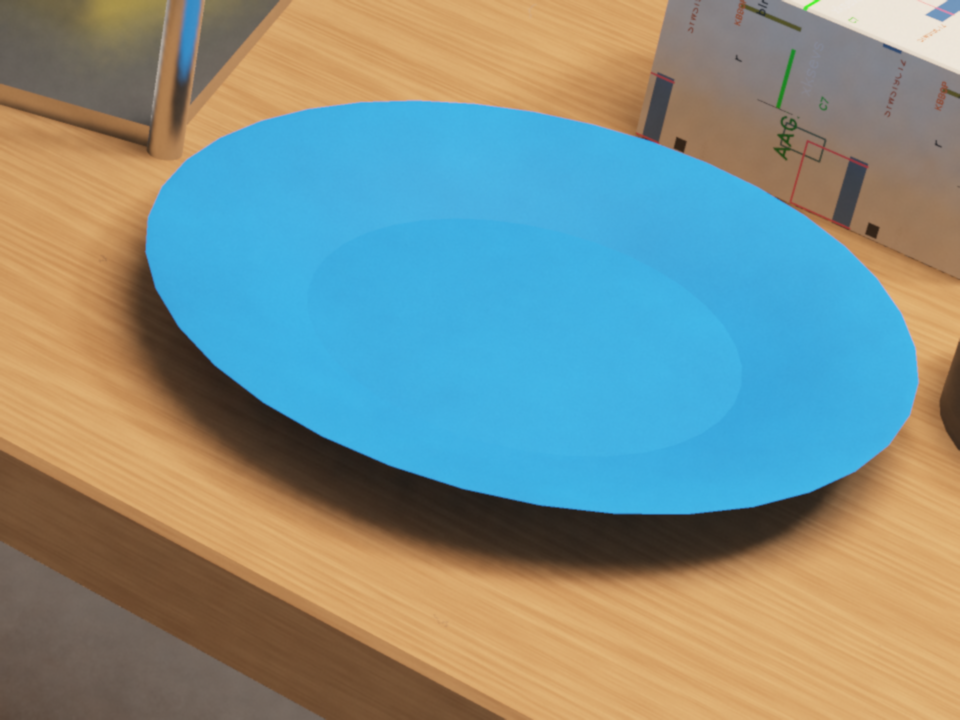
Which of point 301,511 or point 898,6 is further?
point 898,6

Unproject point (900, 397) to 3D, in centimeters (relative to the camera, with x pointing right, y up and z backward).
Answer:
(11.3, -1.0, -70.9)

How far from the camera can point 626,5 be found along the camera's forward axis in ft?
3.11

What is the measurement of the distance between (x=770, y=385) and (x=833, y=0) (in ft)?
0.50

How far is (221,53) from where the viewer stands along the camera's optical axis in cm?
83.7

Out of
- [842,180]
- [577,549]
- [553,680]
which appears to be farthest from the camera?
[842,180]

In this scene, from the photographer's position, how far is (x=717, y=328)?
75.3 centimetres

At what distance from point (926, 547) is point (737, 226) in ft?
0.46

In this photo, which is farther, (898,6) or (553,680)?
(898,6)

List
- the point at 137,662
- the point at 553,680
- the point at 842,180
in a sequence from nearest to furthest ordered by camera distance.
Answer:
the point at 553,680 < the point at 842,180 < the point at 137,662

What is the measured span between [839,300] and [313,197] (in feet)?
0.51

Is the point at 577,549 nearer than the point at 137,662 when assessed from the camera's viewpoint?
Yes

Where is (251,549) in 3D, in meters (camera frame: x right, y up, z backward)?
(-0.054, -0.045, -0.628)

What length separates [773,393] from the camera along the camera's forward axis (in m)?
0.72

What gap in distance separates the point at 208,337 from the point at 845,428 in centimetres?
16.9

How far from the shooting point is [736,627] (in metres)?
0.64

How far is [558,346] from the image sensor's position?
72.7cm

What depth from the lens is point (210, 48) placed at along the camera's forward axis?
839 mm

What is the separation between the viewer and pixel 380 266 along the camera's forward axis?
747mm

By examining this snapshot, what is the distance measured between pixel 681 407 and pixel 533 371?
0.135ft

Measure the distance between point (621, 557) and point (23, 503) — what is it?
14.8cm

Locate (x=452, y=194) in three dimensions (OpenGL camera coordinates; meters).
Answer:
(-0.008, 0.049, -0.785)

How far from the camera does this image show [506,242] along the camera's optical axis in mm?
773
